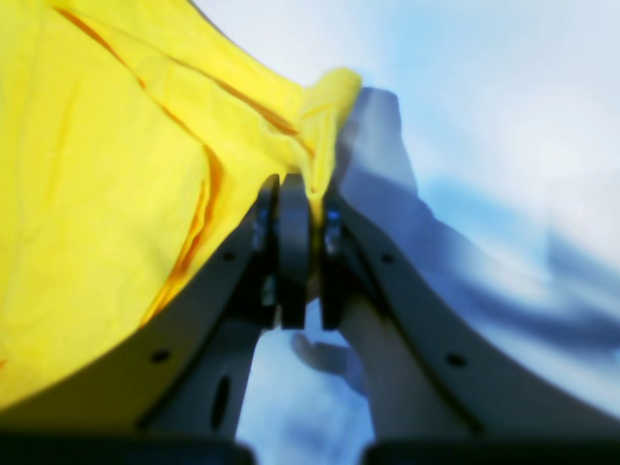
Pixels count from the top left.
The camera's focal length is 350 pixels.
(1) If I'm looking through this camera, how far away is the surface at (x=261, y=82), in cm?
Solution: 14 cm
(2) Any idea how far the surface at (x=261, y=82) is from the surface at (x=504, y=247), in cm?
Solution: 11 cm
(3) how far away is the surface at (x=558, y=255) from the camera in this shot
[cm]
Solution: 12 cm
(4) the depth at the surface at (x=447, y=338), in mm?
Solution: 62 mm
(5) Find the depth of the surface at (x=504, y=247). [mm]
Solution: 122 mm
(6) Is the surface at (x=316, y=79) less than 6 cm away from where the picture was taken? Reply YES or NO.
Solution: NO
